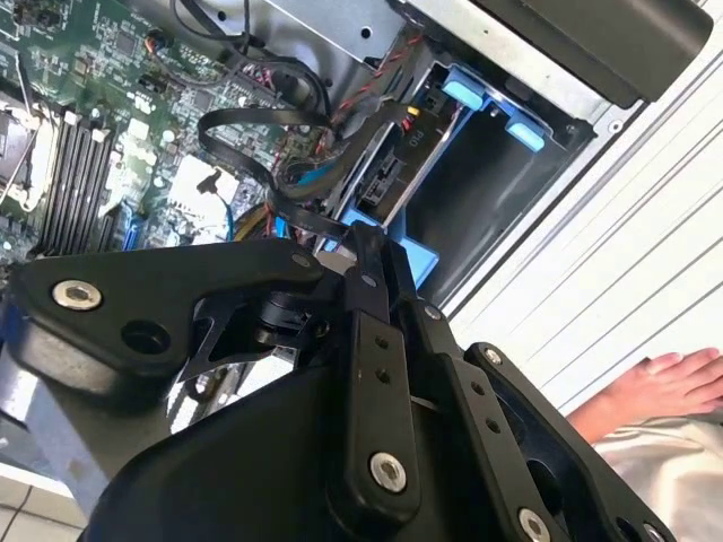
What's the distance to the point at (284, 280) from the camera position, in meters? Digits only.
0.11
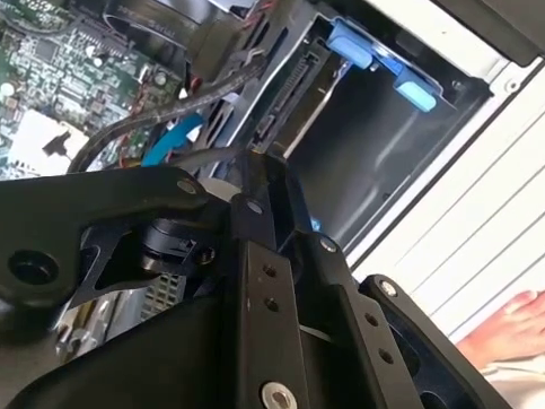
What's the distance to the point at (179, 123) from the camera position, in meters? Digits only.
0.23
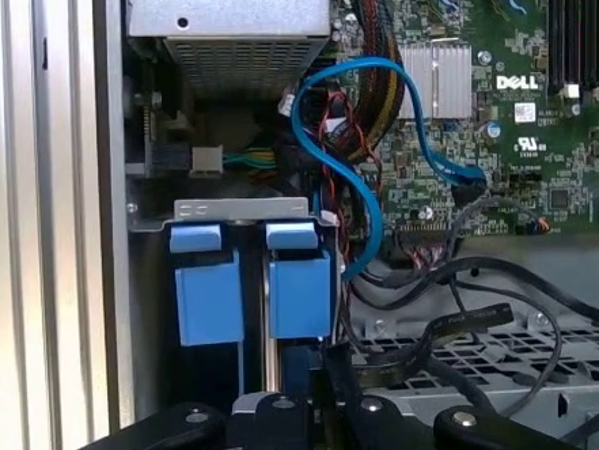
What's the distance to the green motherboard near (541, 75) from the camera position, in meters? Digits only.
0.33
